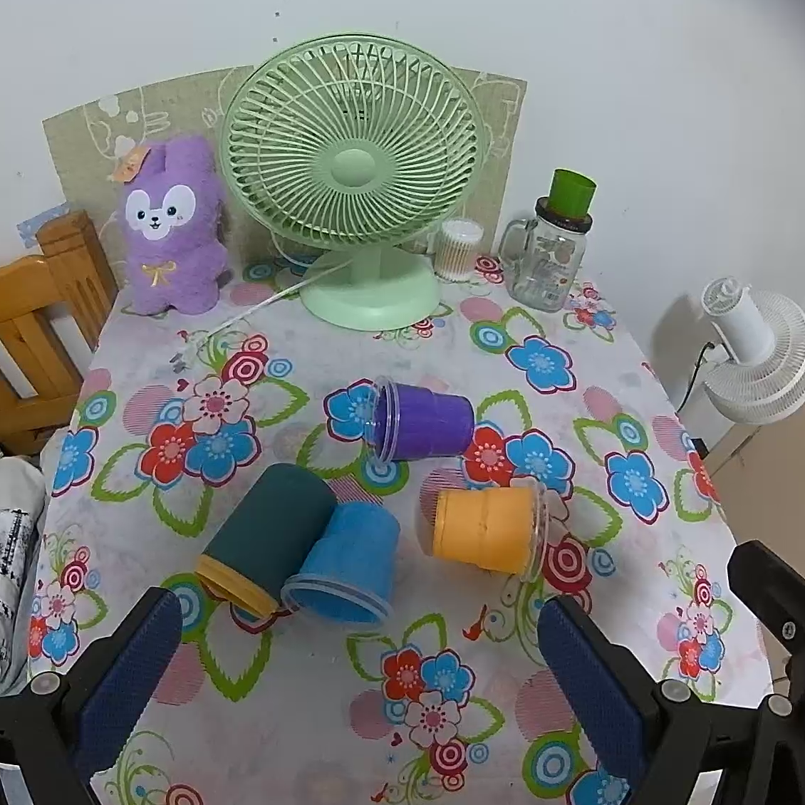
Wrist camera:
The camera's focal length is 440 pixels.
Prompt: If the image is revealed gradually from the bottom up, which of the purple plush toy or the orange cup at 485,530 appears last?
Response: The purple plush toy

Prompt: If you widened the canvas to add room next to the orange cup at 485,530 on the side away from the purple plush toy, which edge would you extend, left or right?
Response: Right

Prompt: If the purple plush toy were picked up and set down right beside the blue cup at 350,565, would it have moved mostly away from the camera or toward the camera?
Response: Toward the camera

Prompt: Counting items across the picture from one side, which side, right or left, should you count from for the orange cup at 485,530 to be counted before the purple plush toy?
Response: Right

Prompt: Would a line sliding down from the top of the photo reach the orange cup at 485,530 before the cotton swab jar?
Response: No

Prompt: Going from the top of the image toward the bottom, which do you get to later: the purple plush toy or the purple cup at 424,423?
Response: The purple cup

